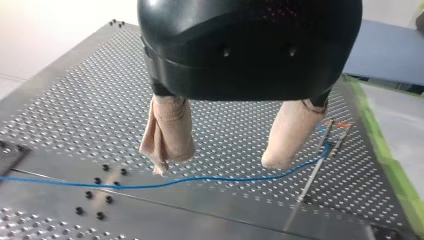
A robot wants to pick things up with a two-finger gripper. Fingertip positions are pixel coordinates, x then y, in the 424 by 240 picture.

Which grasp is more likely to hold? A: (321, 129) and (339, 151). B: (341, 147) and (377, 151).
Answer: A

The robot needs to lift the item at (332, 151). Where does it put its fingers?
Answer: [[315, 139], [346, 140]]

